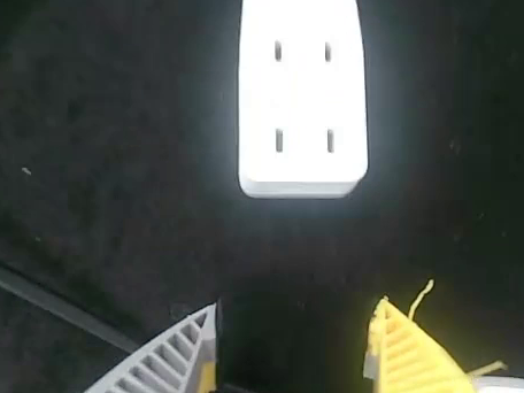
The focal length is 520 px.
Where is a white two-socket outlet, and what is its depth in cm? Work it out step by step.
Position in the image: (302, 62)
Edge pixels: (239, 88), (363, 88)
Apparent size = 363 − 239 = 124 px
True size ≈ 3.0 cm
Depth = focal length × true size ÷ apparent size = 520 × 3.0 ÷ 124 = 12.6 cm
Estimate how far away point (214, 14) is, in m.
0.145
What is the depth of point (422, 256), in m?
0.146
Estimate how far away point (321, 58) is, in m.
0.125
